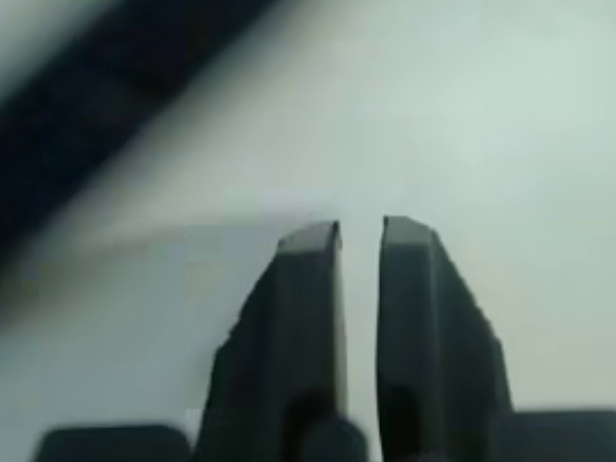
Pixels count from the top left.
How far from the camera would you say the surface at (499, 166) is (m)? No need to be exact.
0.13 metres.

Distance from the surface at (499, 166) to the surface at (447, 191) (m)? No need to be exact.
0.01 metres.

how far apart the surface at (348, 129) and the surface at (447, 132)
Give it in m. No need to be exact.
0.02 metres.

Let me know the depth of the surface at (447, 132). Give it in m. No need to be exact.
0.13 metres.

Give the depth of the surface at (550, 164) relative to the camera. Give it in m. No need to be exact.
0.13 metres.

